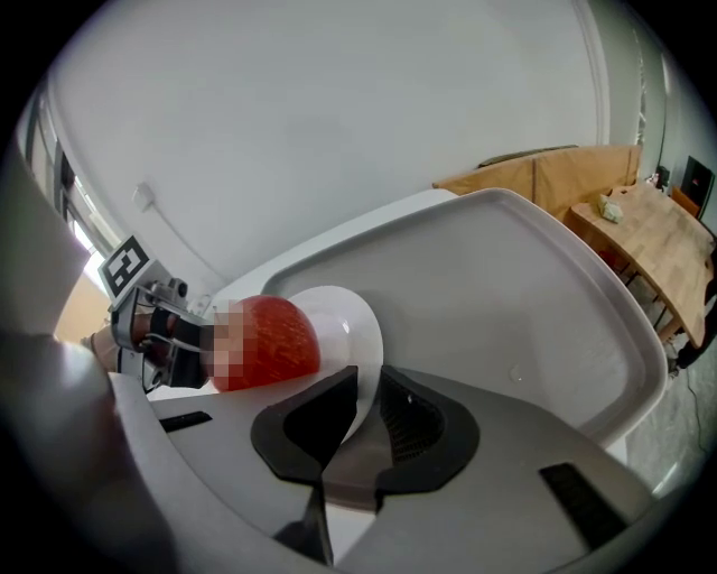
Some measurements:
foreground pick, the spot at (492, 158) vs the spot at (230, 277):
spot at (492, 158)
the spot at (383, 284) distance from viewpoint (centimetres):
18.2
excess range of the spot at (244, 221) relative to the spot at (474, 272) (centimetres):
32.5
the spot at (469, 211) camera depth (centimetres):
19.3
